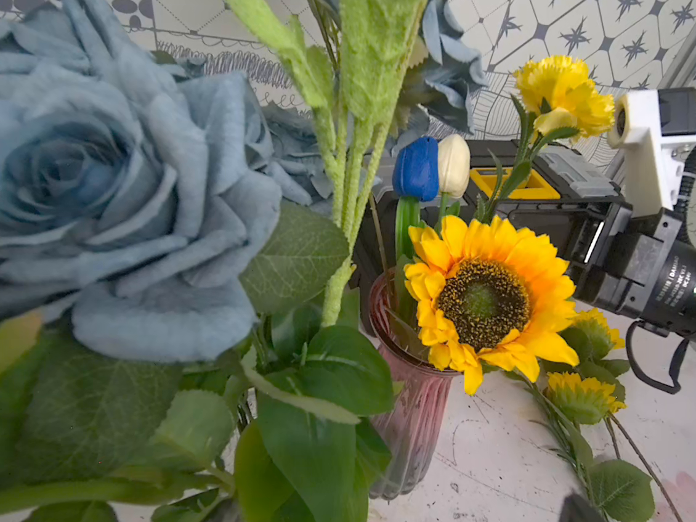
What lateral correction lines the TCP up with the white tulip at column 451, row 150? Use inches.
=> Right by 1.5in
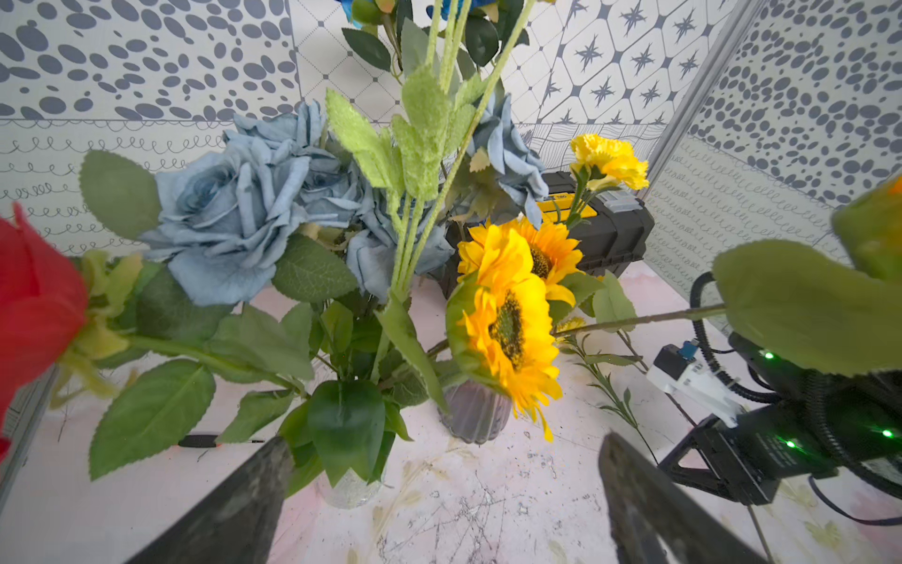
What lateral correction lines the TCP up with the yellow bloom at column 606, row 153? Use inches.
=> Right by 5.3in
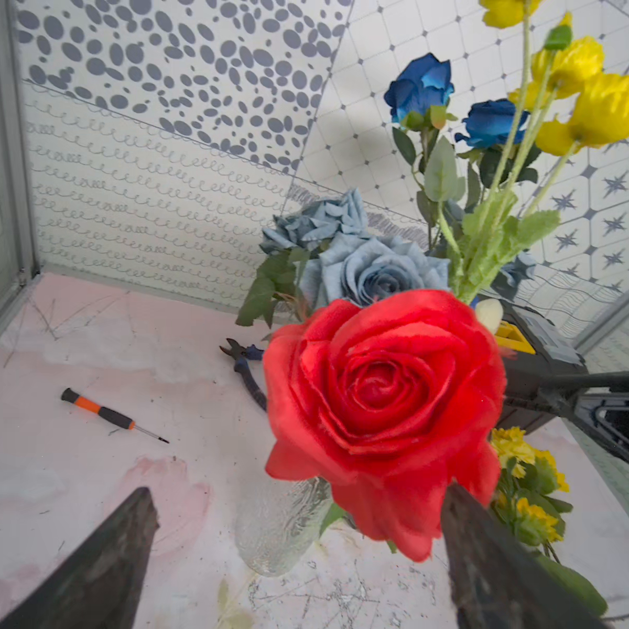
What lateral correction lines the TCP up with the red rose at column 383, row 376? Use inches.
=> Right by 1.1in
